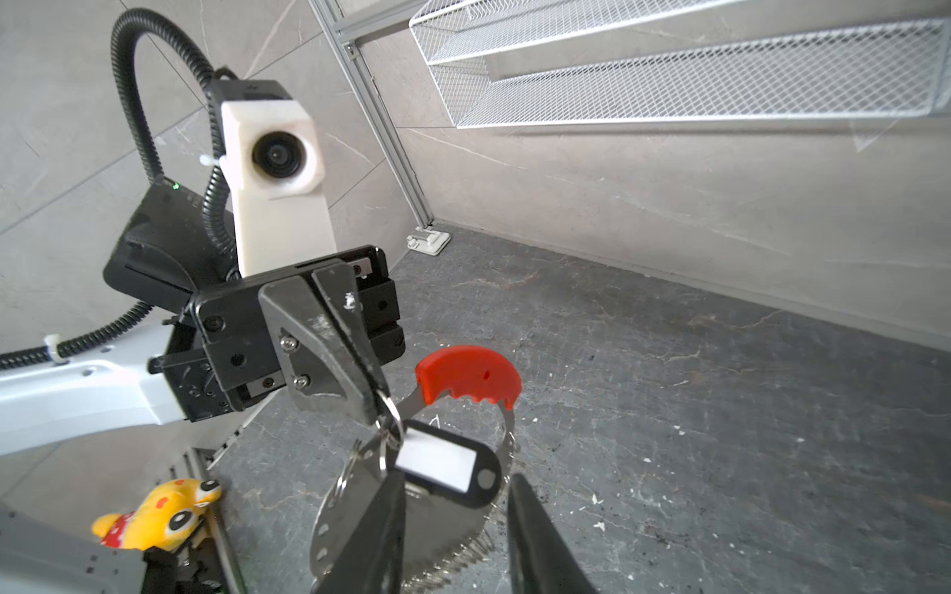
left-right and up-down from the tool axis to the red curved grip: Right by 0.005m, up by 0.001m.
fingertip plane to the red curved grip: 0.048m.
